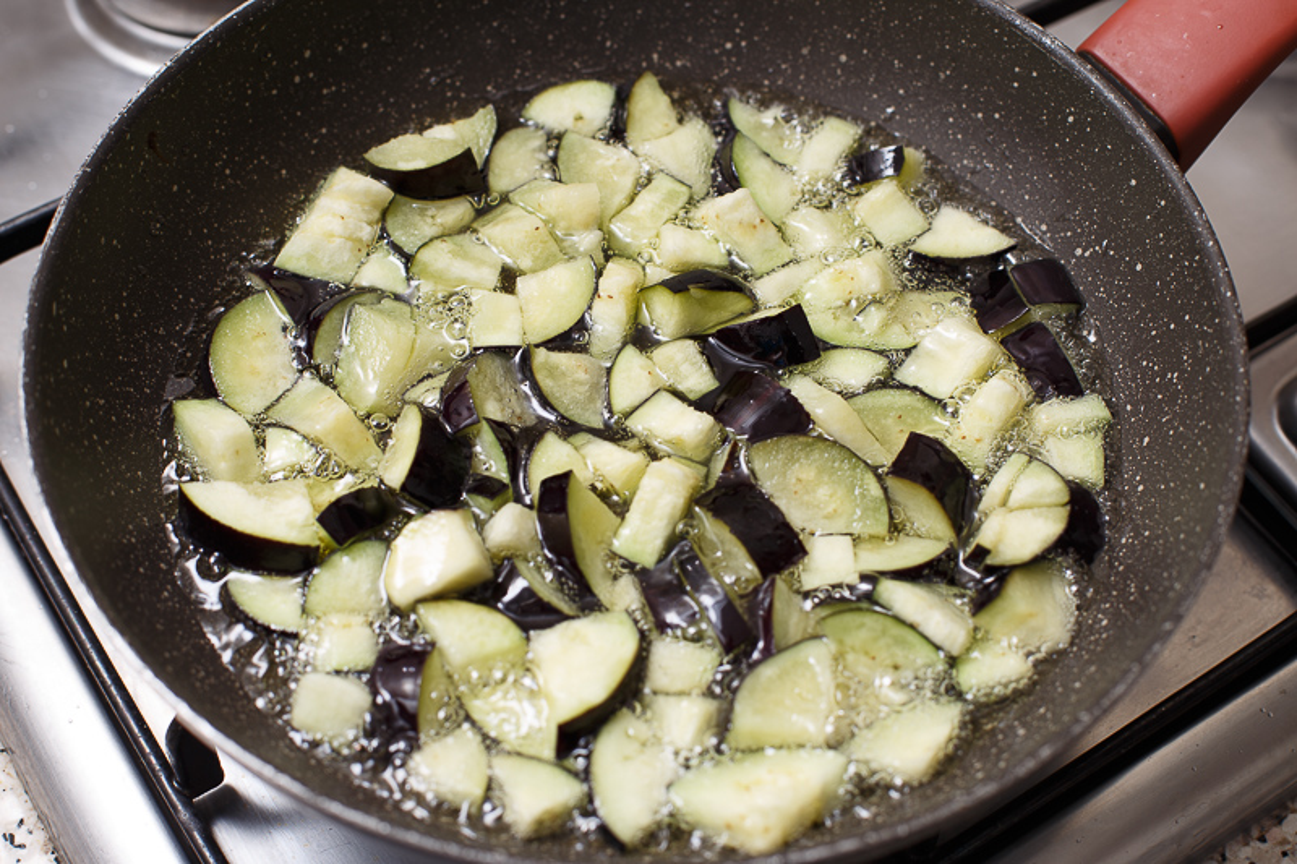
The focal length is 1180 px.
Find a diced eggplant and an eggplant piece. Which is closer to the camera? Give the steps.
Diced eggplant: at (759, 796), depth ≈ 25.6 cm
Eggplant piece: at (252, 522), depth ≈ 29.5 cm
Compare the depths: 25.6 < 29.5
Closer to the camera: diced eggplant
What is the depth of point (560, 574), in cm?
29.8
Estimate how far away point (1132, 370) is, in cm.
34.7
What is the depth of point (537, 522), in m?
0.29
